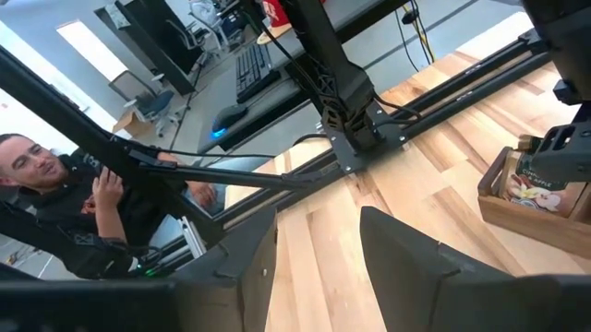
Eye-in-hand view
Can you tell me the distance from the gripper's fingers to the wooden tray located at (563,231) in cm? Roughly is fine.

Measured at the fingertips, my distance to the wooden tray is 32 centimetres.

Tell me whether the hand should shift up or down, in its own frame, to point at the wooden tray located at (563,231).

To aim directly at the wooden tray located at (563,231), the end effector must shift, in its own frame, down.

